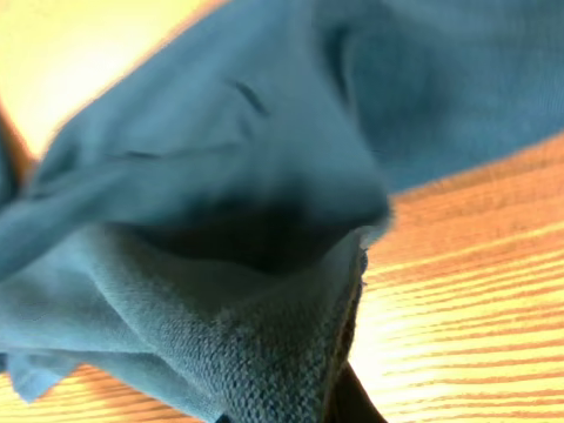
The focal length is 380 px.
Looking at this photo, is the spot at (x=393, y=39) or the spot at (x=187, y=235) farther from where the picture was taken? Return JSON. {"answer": "spot at (x=187, y=235)"}
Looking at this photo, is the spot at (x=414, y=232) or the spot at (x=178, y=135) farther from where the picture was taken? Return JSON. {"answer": "spot at (x=178, y=135)"}
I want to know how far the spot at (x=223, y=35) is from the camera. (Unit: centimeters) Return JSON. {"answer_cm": 20.4}
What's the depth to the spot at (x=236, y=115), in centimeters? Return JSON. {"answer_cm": 21.3}
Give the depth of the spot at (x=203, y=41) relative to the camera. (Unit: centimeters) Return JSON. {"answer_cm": 21.0}
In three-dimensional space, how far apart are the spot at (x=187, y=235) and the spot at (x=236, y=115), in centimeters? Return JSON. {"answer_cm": 8.3}
